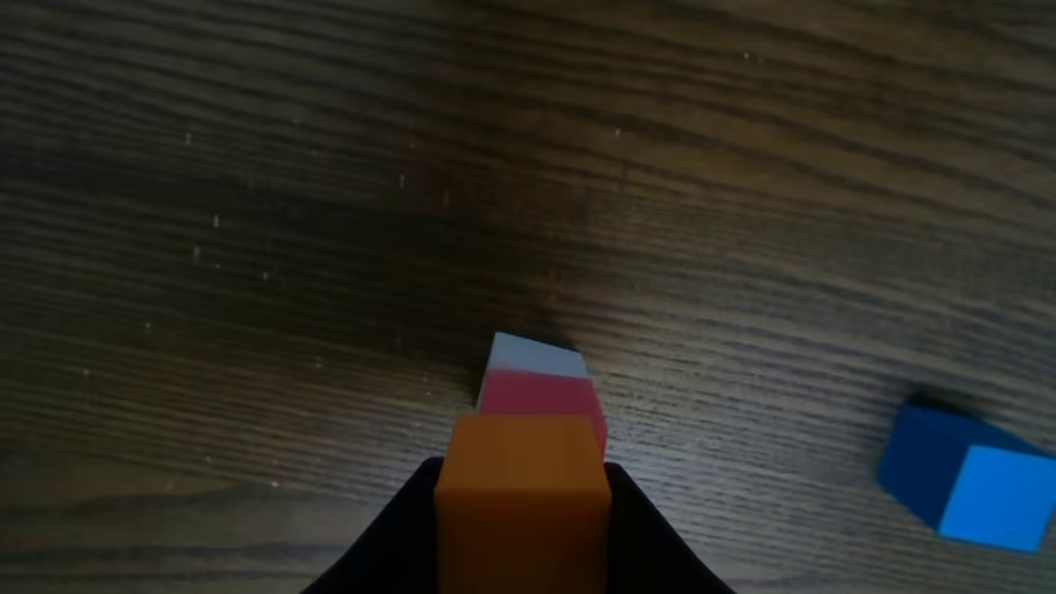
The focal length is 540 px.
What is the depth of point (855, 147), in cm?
14.5
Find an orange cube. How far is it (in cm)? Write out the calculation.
Location: (522, 487)
Edge pixels: (436, 504), (609, 504)
Size in the image = 609 - 436 = 173 px
Physical size ≈ 2.6 cm
Depth = focal length * physical size / size in the image = 540 * 2.6 / 173 = 8.1 cm
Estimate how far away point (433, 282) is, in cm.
15.3
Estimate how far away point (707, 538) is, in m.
0.167
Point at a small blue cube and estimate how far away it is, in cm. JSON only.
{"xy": [969, 477], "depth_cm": 13.4}
